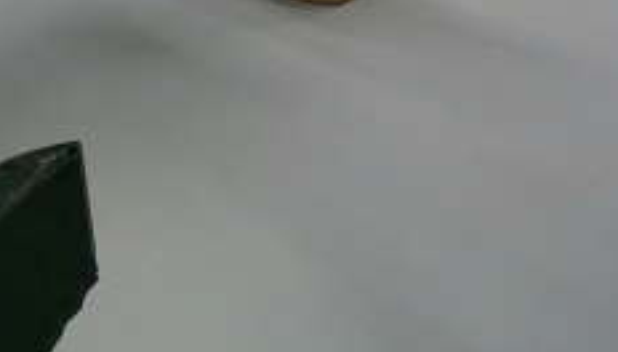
Which is closer: the spot at (110, 281), the spot at (150, 12)?
=> The spot at (110, 281).
Where in the image can you see the white table?
=> (502, 150)
What's farther from the viewpoint: the spot at (22, 198) or the spot at (121, 284)?
=> The spot at (121, 284).
